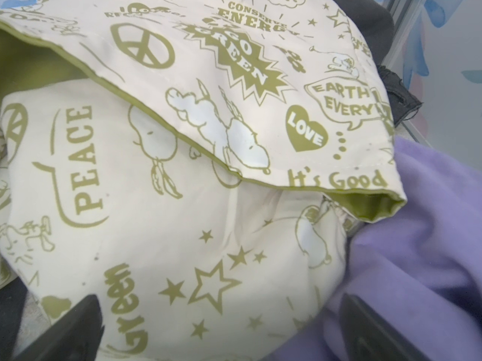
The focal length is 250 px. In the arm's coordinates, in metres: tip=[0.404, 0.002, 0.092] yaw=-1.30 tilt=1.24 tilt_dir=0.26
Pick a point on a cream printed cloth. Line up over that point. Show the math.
Cream printed cloth: pixel (171, 185)
Spot straight below the gripper: (217, 331)
Error right in the picture ≈ -0.023 m
Error up in the picture ≈ 0.051 m
Picture right, in the arm's axes = (cos(yaw), sin(yaw)) = (cos(-1.30), sin(-1.30)) = (0.267, -0.964)
Picture up, in the arm's axes = (-sin(yaw), cos(yaw)) = (0.964, 0.267)
Move = error right × picture right + error up × picture up = -0.023 × (0.267, -0.964) + 0.051 × (0.964, 0.267) = (0.043, 0.036) m
Target = tip + move = (0.404, 0.002) + (0.043, 0.036) = (0.447, 0.038) m
Distance to move = √(0.043² + 0.036²) = 0.056 m
Already lined up (within 0.02 m)? 0.056 ≥ 0.02, so no
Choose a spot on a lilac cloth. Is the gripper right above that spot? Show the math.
Lilac cloth: pixel (468, 270)
Spot straight below the gripper: (217, 331)
Error right in the picture ≈ 0.098 m
Error up in the picture ≈ 0.010 m
Picture right, in the arm's axes = (cos(yaw), sin(yaw)) = (cos(-1.30), sin(-1.30)) = (0.267, -0.964)
Picture up, in the arm's axes = (-sin(yaw), cos(yaw)) = (0.964, 0.267)
Move = error right × picture right + error up × picture up = 0.098 × (0.267, -0.964) + 0.010 × (0.964, 0.267) = (0.036, -0.092) m
Target = tip + move = (0.404, 0.002) + (0.036, -0.092) = (0.440, -0.090) m
Distance to move = √(0.036² + (-0.092)²) = 0.099 m
Lined up (within 0.02 m)? 0.099 ≥ 0.02, so no
